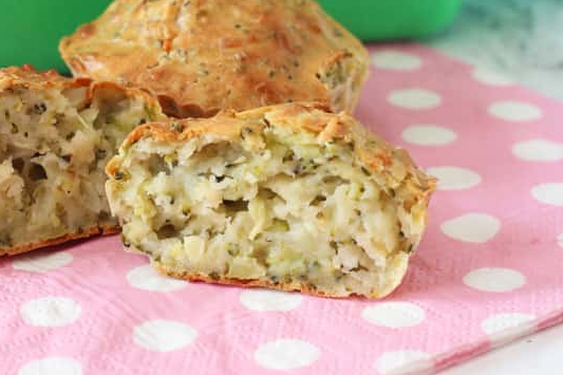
Checking: how far is the whole muffin near (221, 43) from my camera right now? Tell me briefly.
Answer:
The distance between the lens and the whole muffin near (221, 43) is 44.3cm.
